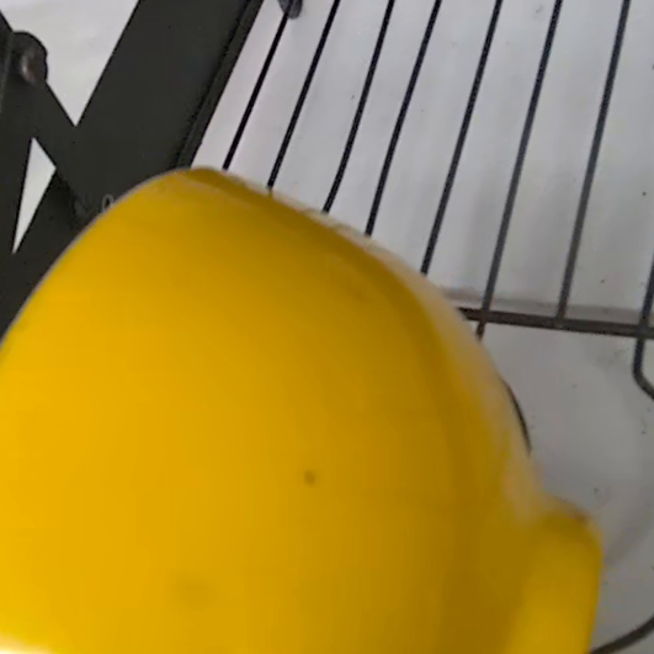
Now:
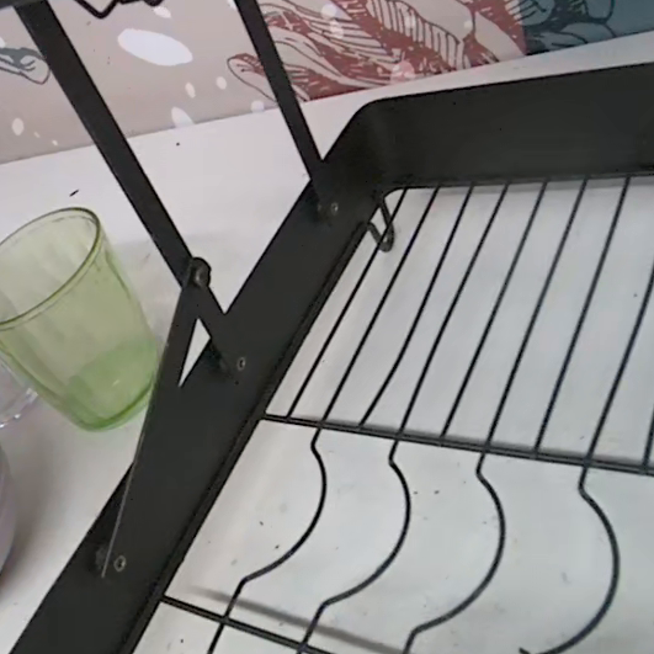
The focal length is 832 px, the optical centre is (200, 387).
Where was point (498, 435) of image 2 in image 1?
[500, 291]
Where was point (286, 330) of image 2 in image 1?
[167, 146]
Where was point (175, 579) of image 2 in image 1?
hidden
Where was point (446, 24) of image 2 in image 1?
out of view
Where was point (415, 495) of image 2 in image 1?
hidden
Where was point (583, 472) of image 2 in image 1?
[637, 347]
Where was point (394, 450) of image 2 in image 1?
hidden
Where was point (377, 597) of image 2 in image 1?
hidden
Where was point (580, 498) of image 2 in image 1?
[639, 389]
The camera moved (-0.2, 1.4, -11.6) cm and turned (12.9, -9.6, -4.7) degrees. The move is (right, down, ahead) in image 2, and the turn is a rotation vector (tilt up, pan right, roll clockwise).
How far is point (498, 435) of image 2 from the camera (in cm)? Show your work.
Match in image 1: (500, 291)
Lens distortion: small
With the camera's turn undone = (500, 291) rotated by (-12.9, 9.6, 4.7) degrees = (670, 512)
Shift in x = 670 - 498 = 172 px
Pixels from centre = 670 - 200 = 470 px
Depth = (focal length * move right - pixels from centre * move ahead) / shift = (832 * (-0.2) - 470 * (-11.6)) / 172 = (-166.4 - (-5452)) / 172 = 5285.6 / 172 = 30.7 cm
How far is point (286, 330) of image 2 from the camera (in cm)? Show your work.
Match in image 1: (167, 146)
Lens distortion: small, but non-square pixels can throw off triangulation
Depth by eye ≈ 38.3 cm
